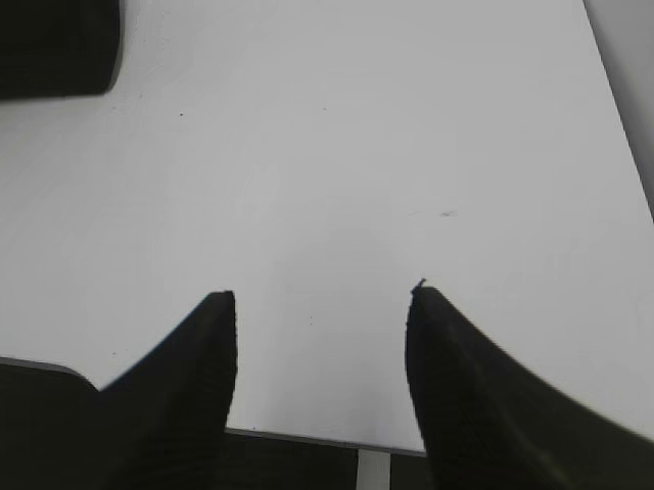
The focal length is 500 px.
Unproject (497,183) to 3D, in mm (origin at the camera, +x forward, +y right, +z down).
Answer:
(400, 133, -34)

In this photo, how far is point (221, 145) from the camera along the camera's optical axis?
1.321 feet

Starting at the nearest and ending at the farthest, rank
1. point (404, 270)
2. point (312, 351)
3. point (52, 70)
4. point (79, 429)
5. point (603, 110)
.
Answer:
1. point (79, 429)
2. point (312, 351)
3. point (404, 270)
4. point (52, 70)
5. point (603, 110)

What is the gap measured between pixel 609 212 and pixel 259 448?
30.9cm

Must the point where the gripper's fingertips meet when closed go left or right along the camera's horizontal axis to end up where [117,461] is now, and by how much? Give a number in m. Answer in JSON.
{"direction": "left", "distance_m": 0.024}

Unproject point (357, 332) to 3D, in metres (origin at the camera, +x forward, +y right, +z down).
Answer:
(0.323, 0.018, 0.068)

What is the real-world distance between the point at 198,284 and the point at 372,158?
16.9 centimetres

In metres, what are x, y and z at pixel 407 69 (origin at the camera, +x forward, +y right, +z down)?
(0.467, 0.072, -0.146)

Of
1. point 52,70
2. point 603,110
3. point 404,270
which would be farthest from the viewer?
point 603,110

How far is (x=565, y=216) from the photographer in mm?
386

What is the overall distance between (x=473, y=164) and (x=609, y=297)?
5.45 inches

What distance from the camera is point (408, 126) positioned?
1.405ft

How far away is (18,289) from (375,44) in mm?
362

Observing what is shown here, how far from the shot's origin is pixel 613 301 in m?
0.348

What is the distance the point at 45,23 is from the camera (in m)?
0.373

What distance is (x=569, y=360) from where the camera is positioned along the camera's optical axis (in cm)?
32.3

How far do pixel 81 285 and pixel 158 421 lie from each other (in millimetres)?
295

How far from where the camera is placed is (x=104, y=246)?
34.6cm

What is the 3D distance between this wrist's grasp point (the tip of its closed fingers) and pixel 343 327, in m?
0.208

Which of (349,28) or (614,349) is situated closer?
(614,349)

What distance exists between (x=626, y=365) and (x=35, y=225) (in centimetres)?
40.6

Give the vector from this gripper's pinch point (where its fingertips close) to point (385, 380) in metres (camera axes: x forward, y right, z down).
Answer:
(0.187, 0.036, 0.069)

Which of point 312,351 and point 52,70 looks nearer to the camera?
point 312,351

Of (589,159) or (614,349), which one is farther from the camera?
(589,159)

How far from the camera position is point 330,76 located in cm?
45.6

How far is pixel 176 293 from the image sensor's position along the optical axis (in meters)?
0.330

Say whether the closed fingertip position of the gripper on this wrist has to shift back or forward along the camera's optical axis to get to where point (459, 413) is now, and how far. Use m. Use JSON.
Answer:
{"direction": "back", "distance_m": 0.036}
